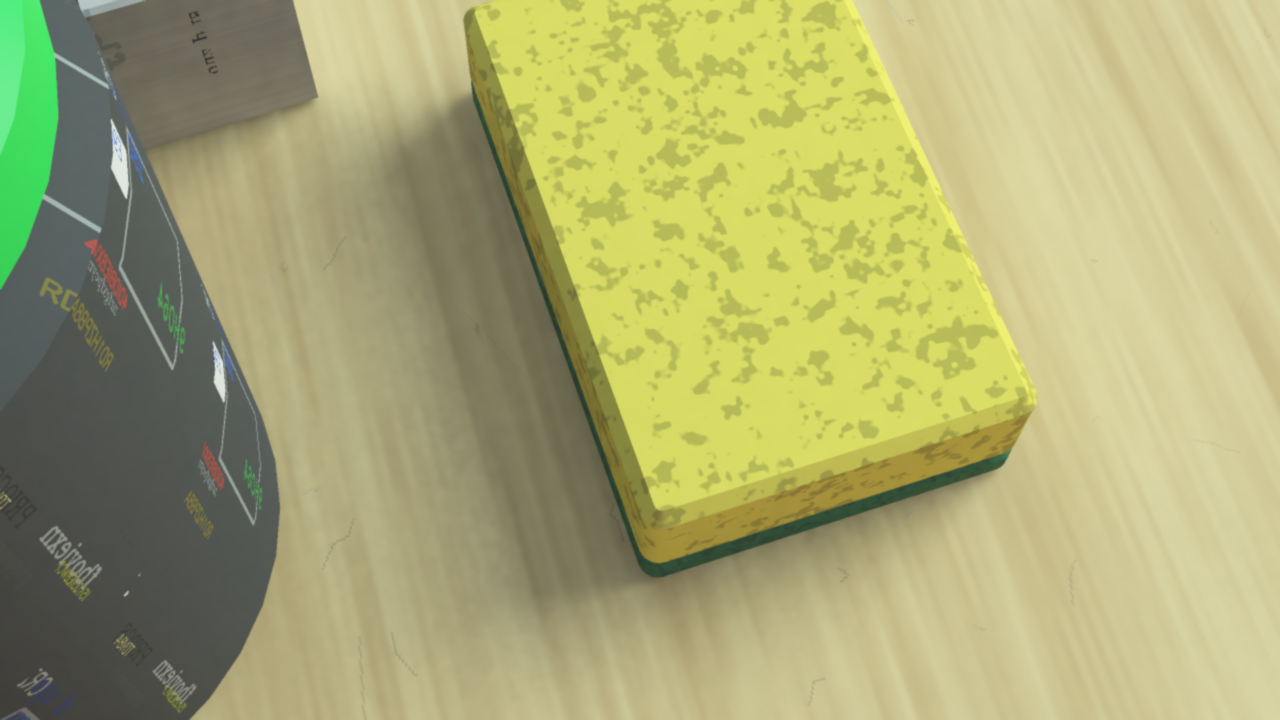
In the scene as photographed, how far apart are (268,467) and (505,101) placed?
0.220 feet

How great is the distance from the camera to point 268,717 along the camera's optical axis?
267mm

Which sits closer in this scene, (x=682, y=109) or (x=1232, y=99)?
(x=682, y=109)

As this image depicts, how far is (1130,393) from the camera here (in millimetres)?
291

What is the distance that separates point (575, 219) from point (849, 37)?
0.178 feet

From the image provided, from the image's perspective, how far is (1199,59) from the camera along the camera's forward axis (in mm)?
318

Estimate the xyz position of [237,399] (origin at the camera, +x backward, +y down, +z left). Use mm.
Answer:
(-245, 5, 54)

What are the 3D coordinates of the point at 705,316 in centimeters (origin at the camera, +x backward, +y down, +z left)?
(-26.8, -0.6, -1.0)

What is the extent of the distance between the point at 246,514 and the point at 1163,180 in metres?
0.16

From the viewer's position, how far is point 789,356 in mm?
266

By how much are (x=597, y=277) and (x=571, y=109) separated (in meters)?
0.03

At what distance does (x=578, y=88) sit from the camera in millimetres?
284

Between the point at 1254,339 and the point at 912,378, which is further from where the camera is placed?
the point at 1254,339

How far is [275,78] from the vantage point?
0.30 m

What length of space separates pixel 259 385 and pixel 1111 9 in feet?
0.53

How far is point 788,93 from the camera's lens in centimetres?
28.5

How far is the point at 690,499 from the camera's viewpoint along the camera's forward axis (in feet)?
0.84

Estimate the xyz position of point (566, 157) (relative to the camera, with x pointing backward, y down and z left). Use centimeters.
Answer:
(-27.9, -3.1, 1.1)

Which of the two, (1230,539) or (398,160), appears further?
(398,160)

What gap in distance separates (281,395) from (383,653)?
0.05 m

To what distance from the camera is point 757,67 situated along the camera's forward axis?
28.6cm
